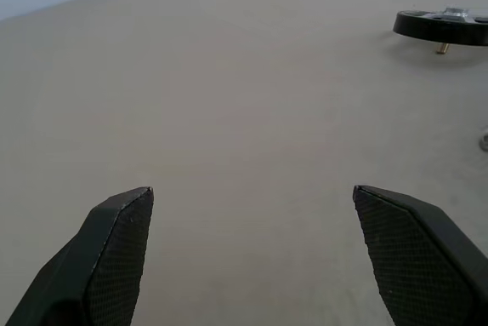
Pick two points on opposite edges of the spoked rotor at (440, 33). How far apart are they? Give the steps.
True span ~ 3.4 cm
Edges: (440, 11), (440, 54)
Span in the image = 54 - 11 = 43 px
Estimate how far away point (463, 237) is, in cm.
6.5
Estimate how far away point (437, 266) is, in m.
0.063
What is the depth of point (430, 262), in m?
0.065
